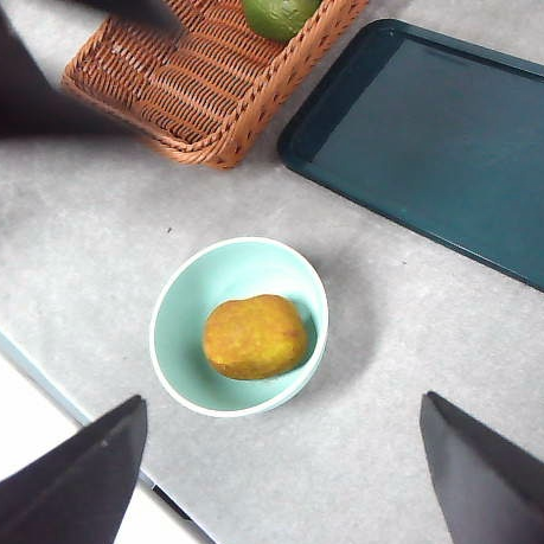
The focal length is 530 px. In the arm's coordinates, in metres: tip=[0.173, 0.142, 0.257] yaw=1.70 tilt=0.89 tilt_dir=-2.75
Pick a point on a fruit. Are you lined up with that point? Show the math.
Fruit: pixel (255, 337)
Where the gripper would land, going straight down: (401, 503)
Offset right in the image ~ -0.077 m
Offset up in the image ~ 0.097 m
Image right, in the arm's axes = (cos(yaw), sin(yaw)) = (cos(1.70), sin(1.70)) = (-0.129, 0.992)
Image up, in the arm's axes = (-sin(yaw), cos(yaw)) = (-0.992, -0.129)
Move = offset right * image right + offset up * image up = -0.077 * (-0.129, 0.992) + 0.097 * (-0.992, -0.129) = (-0.086, -0.089) m
Goal = tip + move = (0.173, 0.142) + (-0.086, -0.089) = (0.087, 0.053) m
Length of the move = sqrt((-0.086)**2 + (-0.089)**2) = 0.124 m
Lined up (within 0.02 m)? 0.124 >= 0.02, so no
